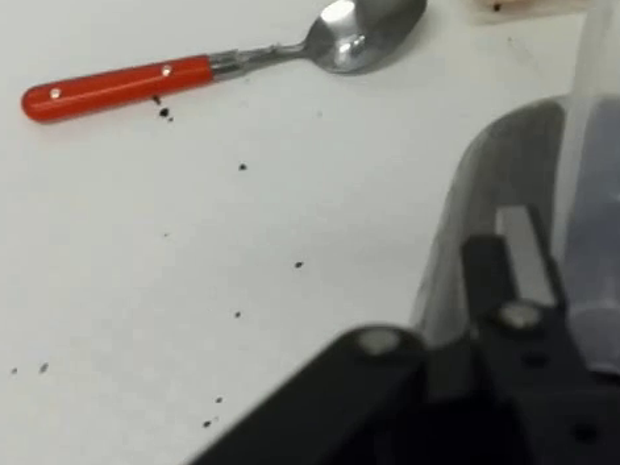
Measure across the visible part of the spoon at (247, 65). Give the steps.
Actual size ≈ 17.9 cm
Edge pixels: (55, 122), (424, 14)
Apparent size = √((424 - 55)² + (122 - 14)²) = 384 px
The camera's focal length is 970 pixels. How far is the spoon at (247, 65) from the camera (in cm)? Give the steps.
Distance = focal length · actual size / apparent size = 970 · 17.9 / 384 = 45.2 cm
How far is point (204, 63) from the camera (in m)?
0.453
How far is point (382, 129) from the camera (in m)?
0.455
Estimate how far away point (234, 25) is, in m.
0.475
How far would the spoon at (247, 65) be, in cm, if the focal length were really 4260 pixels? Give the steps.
Distance = focal length · actual size / apparent size = 4260 · 17.9 / 384 = 198.6 cm
